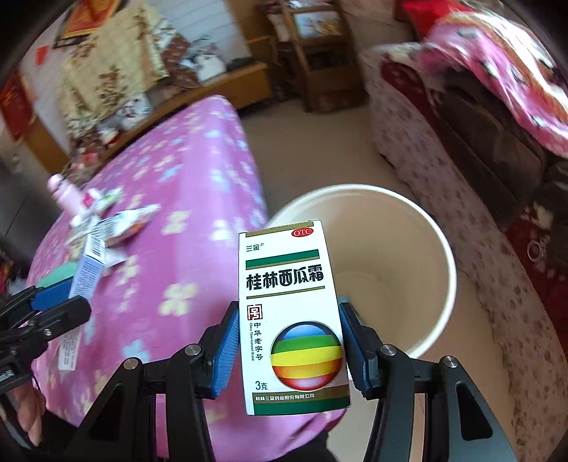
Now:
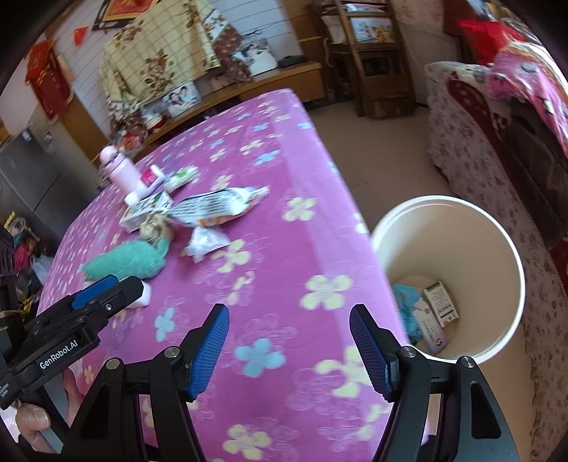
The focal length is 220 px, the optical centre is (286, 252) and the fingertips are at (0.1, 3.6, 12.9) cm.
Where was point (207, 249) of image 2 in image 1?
[109, 265]
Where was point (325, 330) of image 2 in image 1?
[173, 333]
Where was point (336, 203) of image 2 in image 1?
[204, 212]
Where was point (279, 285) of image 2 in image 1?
[150, 293]
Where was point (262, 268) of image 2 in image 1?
[142, 279]
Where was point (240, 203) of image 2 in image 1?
[125, 225]
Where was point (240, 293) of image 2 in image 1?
[128, 301]
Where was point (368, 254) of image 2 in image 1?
[217, 261]
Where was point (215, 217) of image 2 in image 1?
[109, 238]
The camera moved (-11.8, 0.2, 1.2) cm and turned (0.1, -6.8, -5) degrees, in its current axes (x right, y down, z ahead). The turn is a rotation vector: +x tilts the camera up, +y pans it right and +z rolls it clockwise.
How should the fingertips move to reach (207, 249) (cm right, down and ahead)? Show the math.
In image 1: (109, 265)
Lens distortion: too large to triangulate
Depth by eye ≈ 22.3 cm
Right of the camera ≈ -8.4 cm
Down from the camera ≈ -0.4 cm
From the fingertips = (right, down, depth) - fingertips = (-8.4, -0.4, 22.3) - (0.1, 3.6, 12.9) = (-8.5, -4.0, 9.4) cm
Between the fingers? no
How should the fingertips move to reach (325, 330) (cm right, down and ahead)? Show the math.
In image 1: (173, 333)
Lens distortion: too large to triangulate
Depth by eye ≈ 16.9 cm
Right of the camera ≈ 3.2 cm
Down from the camera ≈ 6.4 cm
From the fingertips = (right, down, depth) - fingertips = (3.2, 6.4, 16.9) - (0.1, 3.6, 12.9) = (3.1, 2.8, 4.0) cm
Between the fingers? no
